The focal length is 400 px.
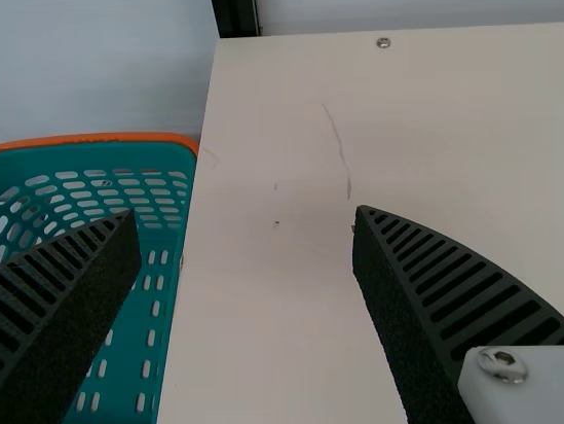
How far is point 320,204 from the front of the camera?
1.026 ft

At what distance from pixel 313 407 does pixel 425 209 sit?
162 millimetres

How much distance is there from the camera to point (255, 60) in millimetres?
394

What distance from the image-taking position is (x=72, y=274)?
0.096 m

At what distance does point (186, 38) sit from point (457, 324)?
0.476 m

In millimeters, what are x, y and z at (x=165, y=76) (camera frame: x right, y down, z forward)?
(-152, -177, 521)

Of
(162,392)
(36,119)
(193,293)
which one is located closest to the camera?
(162,392)

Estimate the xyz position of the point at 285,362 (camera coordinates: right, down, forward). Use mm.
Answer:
(2, 98, 259)

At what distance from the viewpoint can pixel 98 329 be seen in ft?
0.345

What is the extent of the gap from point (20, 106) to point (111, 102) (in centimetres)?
14.0

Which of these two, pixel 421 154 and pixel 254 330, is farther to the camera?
pixel 421 154

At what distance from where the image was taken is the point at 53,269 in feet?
0.314

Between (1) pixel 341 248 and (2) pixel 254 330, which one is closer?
(2) pixel 254 330

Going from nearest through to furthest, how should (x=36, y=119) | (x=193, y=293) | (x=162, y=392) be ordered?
(x=162, y=392), (x=193, y=293), (x=36, y=119)

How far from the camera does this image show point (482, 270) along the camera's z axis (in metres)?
0.090

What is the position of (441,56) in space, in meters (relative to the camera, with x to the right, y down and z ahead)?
(0.151, -0.147, 0.381)

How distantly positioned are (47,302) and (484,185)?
310mm

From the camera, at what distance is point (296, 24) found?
447 mm

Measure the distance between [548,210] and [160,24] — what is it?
0.428 meters

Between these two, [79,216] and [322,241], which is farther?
[79,216]

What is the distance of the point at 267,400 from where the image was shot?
9.81 inches

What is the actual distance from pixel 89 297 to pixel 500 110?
358 mm

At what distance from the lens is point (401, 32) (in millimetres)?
402
